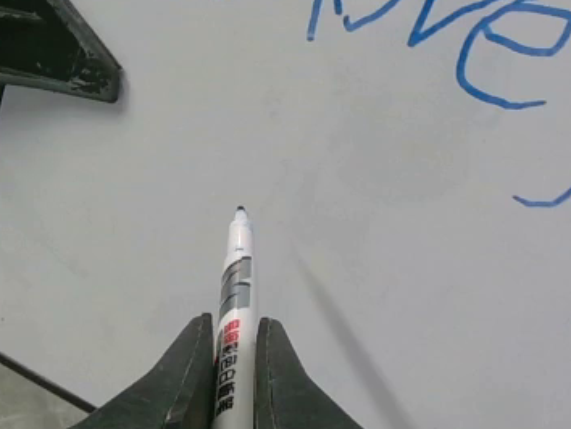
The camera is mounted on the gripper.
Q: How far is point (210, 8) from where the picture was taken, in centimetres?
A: About 23.2 centimetres from the camera.
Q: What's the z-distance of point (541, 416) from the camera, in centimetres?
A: The depth is 25.1 centimetres.
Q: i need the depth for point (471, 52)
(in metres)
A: 0.219 metres from the camera.
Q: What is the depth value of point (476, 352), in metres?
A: 0.249 metres from the camera.
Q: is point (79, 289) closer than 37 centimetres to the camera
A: Yes.
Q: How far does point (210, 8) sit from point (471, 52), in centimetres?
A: Around 9.2 centimetres, point to point.
